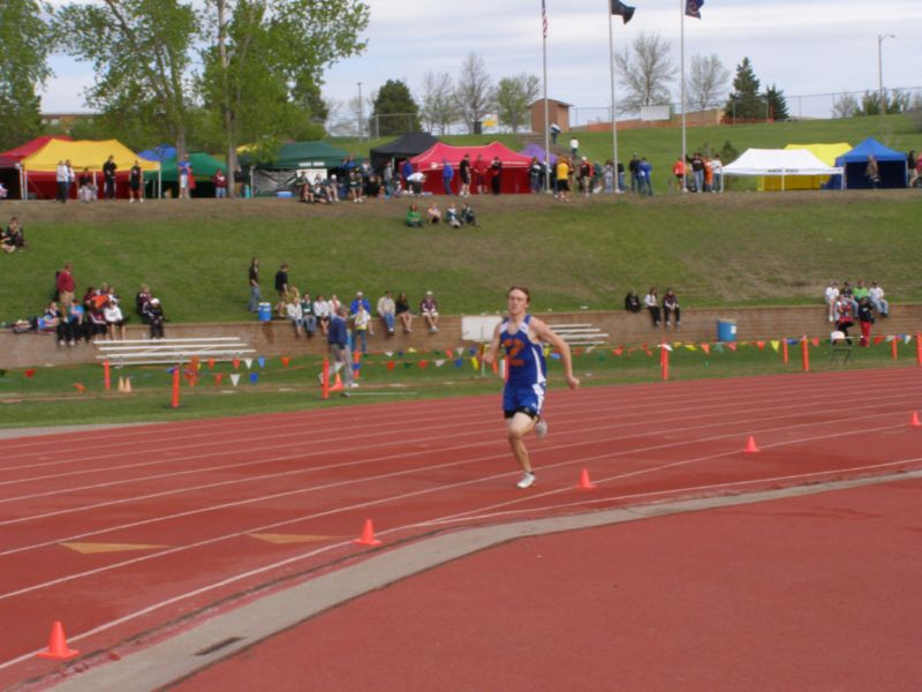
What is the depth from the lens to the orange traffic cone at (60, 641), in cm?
648.4
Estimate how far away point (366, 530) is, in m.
9.219
